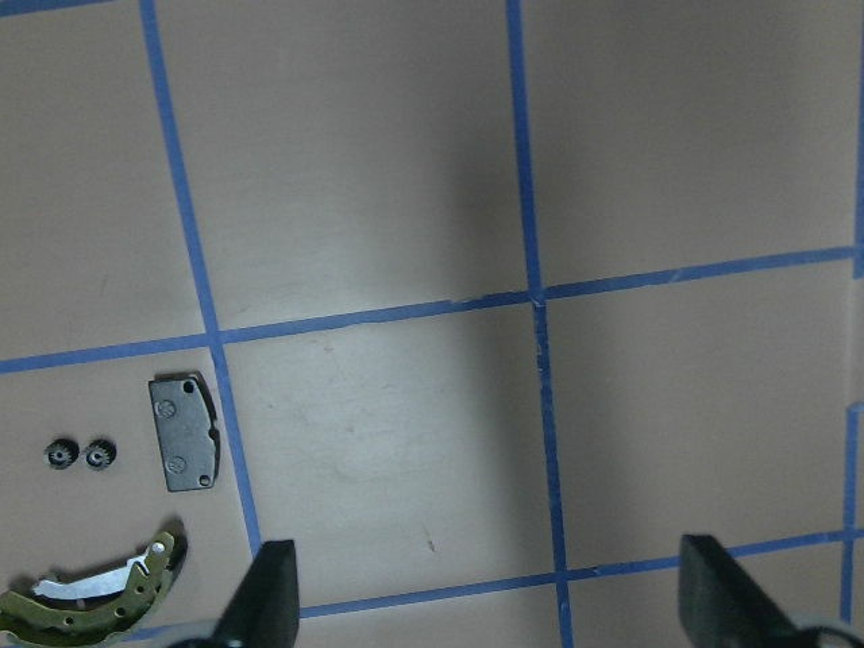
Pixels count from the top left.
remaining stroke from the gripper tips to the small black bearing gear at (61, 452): 30.3 centimeters.
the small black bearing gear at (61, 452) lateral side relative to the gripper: Left.
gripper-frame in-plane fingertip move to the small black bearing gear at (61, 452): Left by 29.7 centimeters / down by 7.3 centimeters.
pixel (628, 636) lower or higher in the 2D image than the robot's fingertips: Lower.
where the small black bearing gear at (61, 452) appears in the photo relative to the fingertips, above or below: Above.
